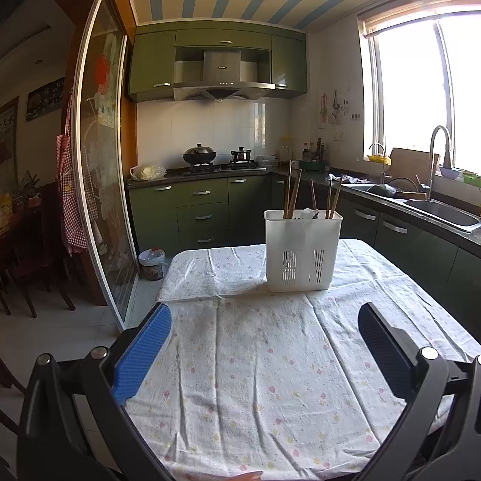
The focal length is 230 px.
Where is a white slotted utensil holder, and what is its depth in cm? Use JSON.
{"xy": [302, 251], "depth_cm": 42.2}
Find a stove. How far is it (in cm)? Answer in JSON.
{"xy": [212, 168], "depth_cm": 203.7}
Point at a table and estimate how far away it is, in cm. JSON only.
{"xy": [266, 370], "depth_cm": 28.6}
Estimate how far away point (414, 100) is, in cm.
110.7
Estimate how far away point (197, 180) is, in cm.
181.1
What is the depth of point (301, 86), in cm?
192.9
